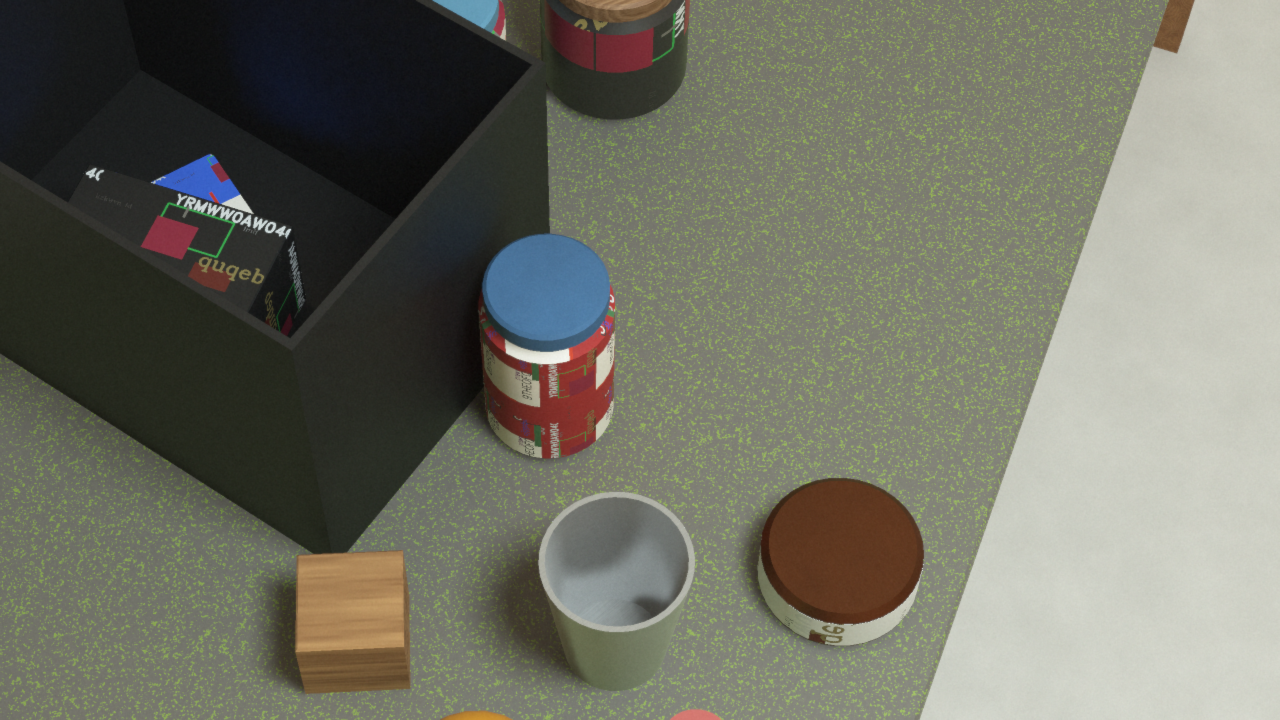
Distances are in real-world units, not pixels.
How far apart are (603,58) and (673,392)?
19.8 cm

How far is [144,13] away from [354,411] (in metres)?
0.33

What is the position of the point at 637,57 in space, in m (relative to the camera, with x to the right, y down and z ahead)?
(-0.001, -0.172, 1.414)

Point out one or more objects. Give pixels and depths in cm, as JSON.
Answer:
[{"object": "cup", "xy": [616, 585], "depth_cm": 129.2}, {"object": "can", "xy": [840, 561], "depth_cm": 128.1}]

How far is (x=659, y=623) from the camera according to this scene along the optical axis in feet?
3.93

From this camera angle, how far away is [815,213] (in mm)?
1436

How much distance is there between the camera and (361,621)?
1238 millimetres

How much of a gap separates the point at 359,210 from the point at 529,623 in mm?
279

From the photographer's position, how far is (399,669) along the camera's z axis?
4.120 feet

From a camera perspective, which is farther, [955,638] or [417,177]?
[955,638]

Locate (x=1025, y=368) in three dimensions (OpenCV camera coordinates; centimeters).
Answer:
(21.5, 0.5, 138.4)

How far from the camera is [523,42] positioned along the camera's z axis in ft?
4.91

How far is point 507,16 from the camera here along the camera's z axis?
59.36 inches

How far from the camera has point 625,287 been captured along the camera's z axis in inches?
55.42

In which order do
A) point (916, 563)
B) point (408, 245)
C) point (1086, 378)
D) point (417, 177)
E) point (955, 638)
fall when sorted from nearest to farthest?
point (408, 245), point (916, 563), point (417, 177), point (955, 638), point (1086, 378)

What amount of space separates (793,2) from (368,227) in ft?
0.99

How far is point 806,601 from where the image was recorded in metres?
1.27

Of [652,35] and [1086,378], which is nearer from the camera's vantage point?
[652,35]
